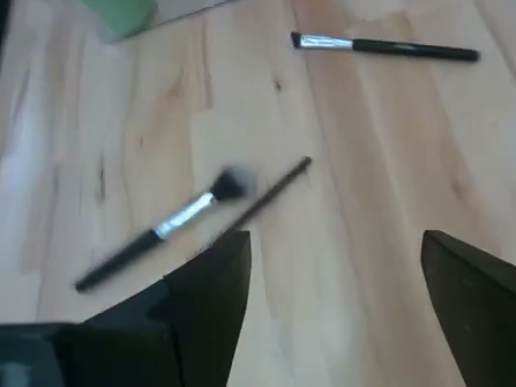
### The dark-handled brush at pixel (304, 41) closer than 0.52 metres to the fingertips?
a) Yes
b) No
a) Yes

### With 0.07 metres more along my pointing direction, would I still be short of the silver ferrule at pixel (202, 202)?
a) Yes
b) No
a) Yes

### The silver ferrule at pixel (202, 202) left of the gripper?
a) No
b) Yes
b) Yes

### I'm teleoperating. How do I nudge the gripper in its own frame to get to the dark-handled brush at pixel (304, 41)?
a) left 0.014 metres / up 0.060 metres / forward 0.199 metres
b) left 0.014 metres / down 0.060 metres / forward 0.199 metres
a) left 0.014 metres / up 0.060 metres / forward 0.199 metres

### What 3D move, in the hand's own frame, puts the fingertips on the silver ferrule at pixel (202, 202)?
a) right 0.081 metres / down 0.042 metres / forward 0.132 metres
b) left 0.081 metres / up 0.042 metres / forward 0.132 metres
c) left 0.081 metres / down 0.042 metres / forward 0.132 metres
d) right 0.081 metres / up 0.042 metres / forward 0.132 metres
c) left 0.081 metres / down 0.042 metres / forward 0.132 metres

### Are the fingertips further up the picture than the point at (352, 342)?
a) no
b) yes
b) yes

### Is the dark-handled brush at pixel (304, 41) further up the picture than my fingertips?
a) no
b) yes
b) yes

